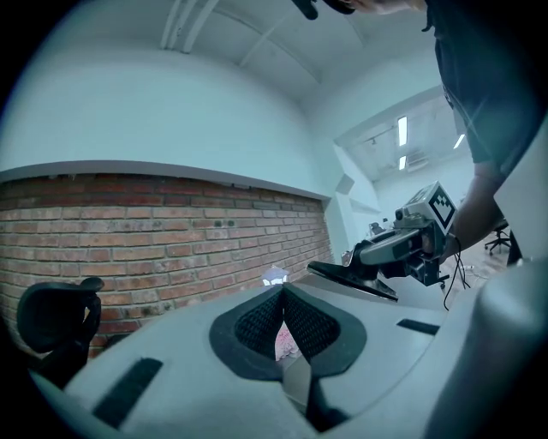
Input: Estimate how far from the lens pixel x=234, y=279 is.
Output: Around 61.2 cm.
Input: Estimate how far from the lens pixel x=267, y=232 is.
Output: Around 82.9 cm.
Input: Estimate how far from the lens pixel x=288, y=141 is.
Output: Around 107.7 cm.
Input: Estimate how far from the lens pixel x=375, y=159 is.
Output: Around 331.3 cm.
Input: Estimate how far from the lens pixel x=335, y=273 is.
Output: Around 17.1 cm.
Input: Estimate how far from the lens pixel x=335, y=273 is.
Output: Around 17.0 cm.
